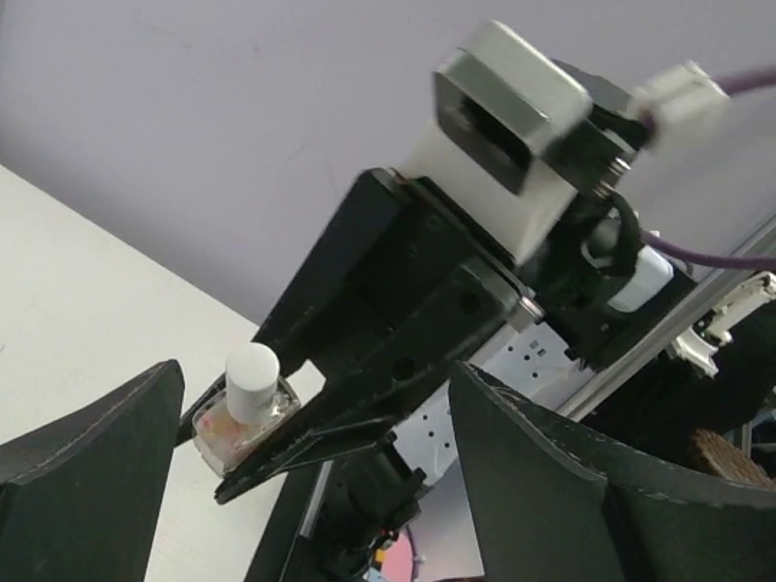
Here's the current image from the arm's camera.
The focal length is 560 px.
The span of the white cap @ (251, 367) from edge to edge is 14 mm.
